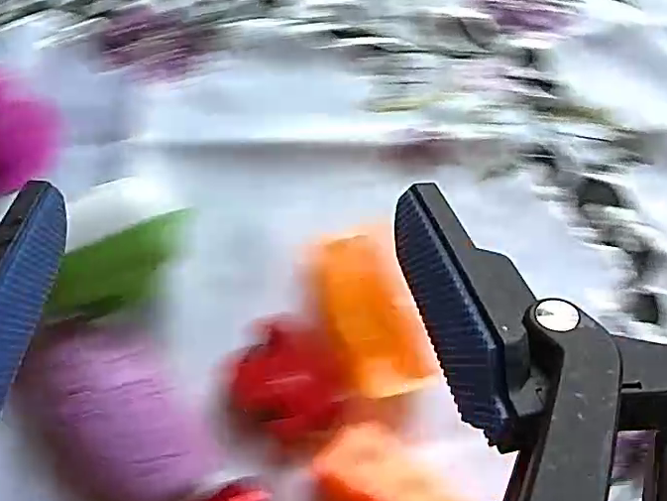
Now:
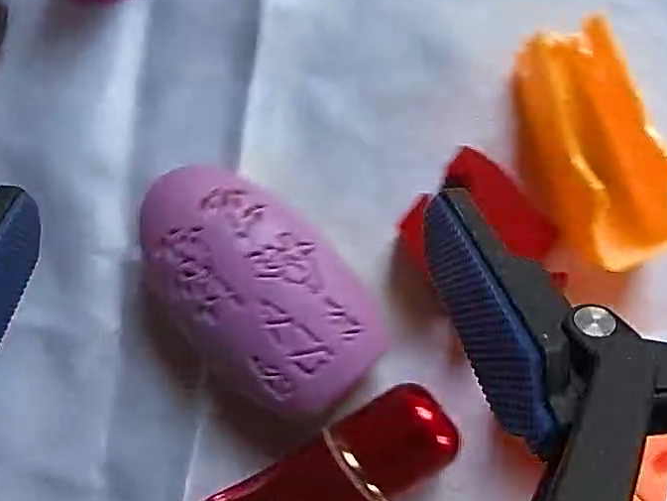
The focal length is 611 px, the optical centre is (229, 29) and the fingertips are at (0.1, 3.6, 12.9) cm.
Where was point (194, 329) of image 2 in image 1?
[78, 440]
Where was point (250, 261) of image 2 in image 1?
[122, 390]
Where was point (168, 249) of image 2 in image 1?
[57, 380]
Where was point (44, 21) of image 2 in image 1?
out of view
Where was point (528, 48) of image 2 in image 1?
[323, 243]
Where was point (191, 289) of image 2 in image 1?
[77, 408]
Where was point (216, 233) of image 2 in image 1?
[94, 368]
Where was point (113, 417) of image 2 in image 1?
out of view
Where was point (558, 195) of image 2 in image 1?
[343, 345]
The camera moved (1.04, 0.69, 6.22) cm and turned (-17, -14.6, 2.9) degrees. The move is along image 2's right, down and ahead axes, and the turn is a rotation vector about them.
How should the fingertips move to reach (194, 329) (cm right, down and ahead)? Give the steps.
In image 1: (78, 440)
Lens distortion: too large to triangulate
Depth by eye ≈ 13.5 cm
Right of the camera ≈ -0.8 cm
Down from the camera ≈ 7.3 cm
From the fingertips = (right, down, depth) − fingertips = (-0.8, 7.3, 13.5) − (0.1, 3.6, 12.9) = (-0.9, 3.7, 0.6) cm
Between the fingers? no
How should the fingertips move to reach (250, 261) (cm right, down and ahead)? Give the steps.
In image 1: (122, 390)
Lens distortion: too large to triangulate
Depth by eye ≈ 13.6 cm
Right of the camera ≈ 0.5 cm
Down from the camera ≈ 5.4 cm
From the fingertips = (right, down, depth) − fingertips = (0.5, 5.4, 13.6) − (0.1, 3.6, 12.9) = (0.4, 1.8, 0.7) cm
Between the fingers? no
